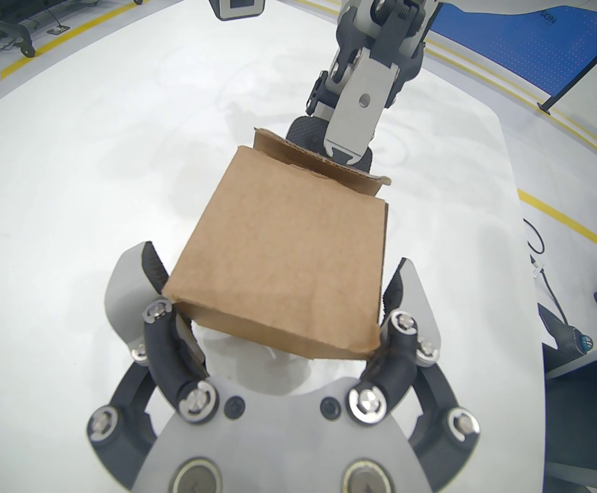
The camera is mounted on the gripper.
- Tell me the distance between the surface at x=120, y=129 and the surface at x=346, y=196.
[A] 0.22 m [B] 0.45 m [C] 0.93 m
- A
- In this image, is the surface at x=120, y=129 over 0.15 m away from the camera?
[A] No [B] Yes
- B
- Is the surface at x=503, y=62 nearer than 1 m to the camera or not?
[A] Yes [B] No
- B
